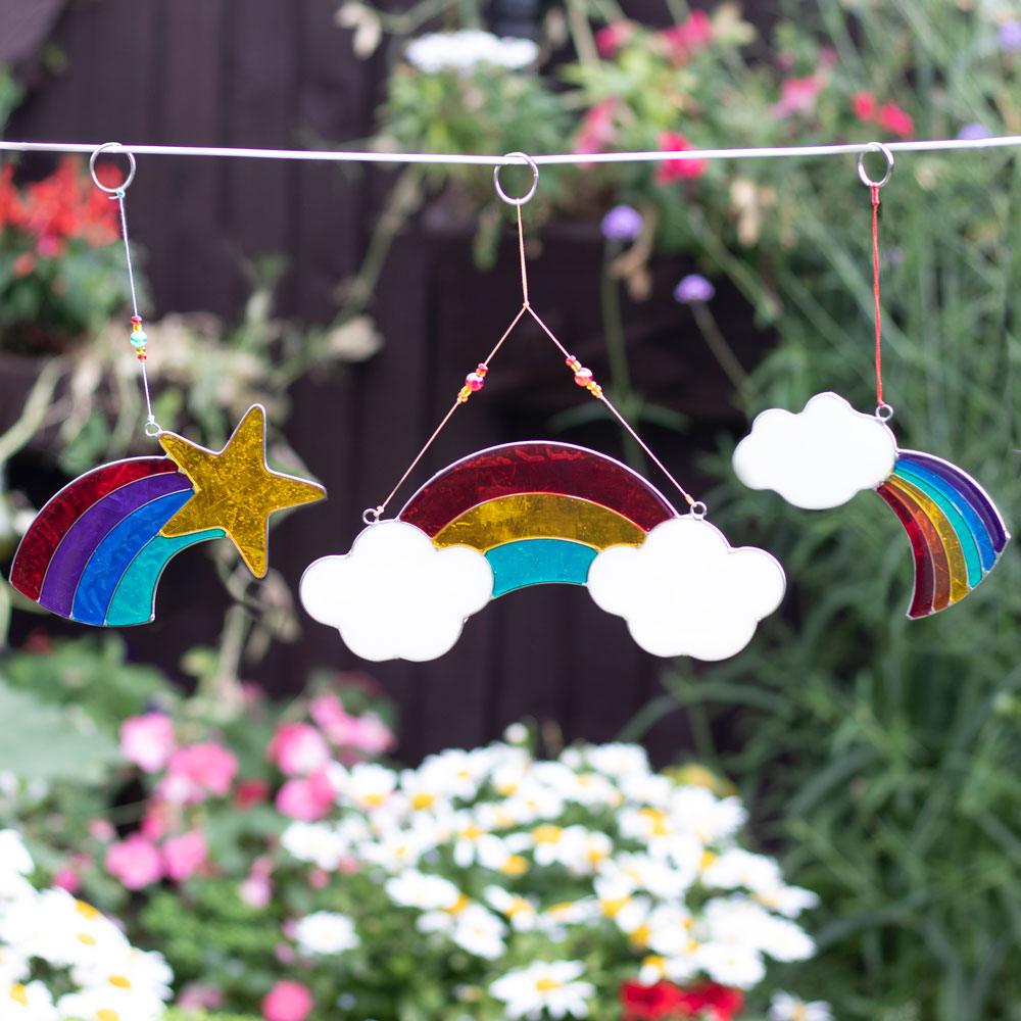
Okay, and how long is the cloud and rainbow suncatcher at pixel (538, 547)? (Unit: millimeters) 156 mm
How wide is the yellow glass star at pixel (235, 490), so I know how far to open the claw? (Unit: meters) 0.053 m
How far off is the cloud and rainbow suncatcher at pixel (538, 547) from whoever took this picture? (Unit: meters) 0.688 m
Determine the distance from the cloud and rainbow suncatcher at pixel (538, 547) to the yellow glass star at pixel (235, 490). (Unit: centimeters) 10.4 cm
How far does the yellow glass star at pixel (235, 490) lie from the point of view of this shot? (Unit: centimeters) 68.3 cm
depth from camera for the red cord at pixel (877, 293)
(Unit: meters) 0.700 m
